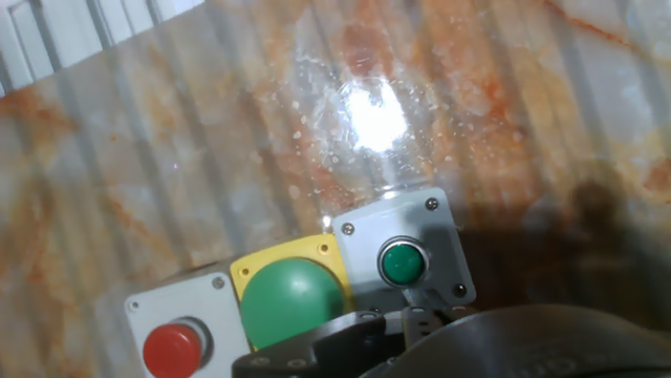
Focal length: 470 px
Operator: check: width of the small dark-green button near (402, 258) < 0.04 meters? Write 1 for yes and 0 for no.
Robot: 1
